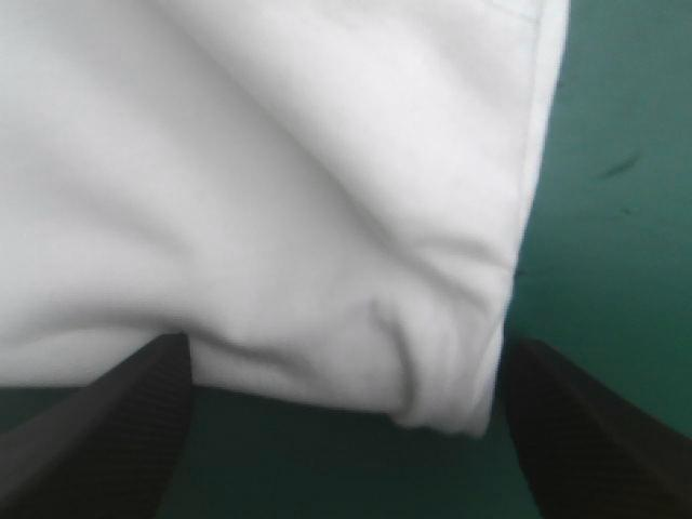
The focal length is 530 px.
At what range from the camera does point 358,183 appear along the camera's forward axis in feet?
0.378

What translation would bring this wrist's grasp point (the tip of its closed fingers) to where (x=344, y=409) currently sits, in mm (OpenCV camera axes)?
(-2, 11, 11)

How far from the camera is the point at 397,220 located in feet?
0.384

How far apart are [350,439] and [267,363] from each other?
3.1 cm

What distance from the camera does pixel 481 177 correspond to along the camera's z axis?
117mm

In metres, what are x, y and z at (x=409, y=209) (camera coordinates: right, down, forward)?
(0.014, -0.006, 0.117)

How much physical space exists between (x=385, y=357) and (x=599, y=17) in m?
0.086

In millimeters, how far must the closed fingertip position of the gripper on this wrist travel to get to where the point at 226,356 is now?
30

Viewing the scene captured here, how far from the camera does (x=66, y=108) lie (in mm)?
109

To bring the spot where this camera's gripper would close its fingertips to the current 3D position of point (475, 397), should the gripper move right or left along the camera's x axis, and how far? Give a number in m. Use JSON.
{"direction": "right", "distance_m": 0.030}

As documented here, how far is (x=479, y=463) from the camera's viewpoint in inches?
5.47

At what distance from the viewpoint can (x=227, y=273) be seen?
11.8 centimetres

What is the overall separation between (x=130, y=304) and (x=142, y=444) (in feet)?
0.112

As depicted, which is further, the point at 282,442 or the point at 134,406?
the point at 282,442

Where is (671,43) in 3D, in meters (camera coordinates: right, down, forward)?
(0.067, -0.039, 0.111)

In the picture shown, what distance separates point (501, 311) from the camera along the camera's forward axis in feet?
0.411

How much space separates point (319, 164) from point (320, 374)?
0.166 ft

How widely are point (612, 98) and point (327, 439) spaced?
4.08 inches

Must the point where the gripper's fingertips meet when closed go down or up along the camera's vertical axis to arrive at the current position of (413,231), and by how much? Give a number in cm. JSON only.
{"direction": "up", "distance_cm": 3.3}

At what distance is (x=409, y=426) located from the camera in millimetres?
135

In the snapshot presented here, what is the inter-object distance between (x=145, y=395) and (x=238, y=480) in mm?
55

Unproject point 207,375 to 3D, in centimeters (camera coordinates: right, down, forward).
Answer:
(-3.3, 3.4, 12.7)

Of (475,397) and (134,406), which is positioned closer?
(134,406)

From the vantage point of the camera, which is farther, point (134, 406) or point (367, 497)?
point (367, 497)

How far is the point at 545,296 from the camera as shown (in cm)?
12.6
